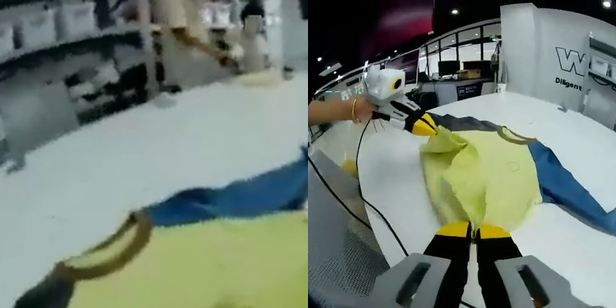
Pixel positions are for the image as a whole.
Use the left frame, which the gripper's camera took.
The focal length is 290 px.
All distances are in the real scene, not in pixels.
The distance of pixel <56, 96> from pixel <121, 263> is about 1.733 m.
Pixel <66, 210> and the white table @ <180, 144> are 0.298 m apart.
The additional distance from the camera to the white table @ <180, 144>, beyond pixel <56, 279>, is 0.357 m.
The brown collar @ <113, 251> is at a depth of 0.327 m.
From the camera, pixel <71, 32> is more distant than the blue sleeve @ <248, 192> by 1.745 m.
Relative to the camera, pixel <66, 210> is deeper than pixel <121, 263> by 0.170 m.
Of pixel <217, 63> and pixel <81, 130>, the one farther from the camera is pixel <217, 63>.
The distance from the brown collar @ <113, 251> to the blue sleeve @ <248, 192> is 0.198 m.
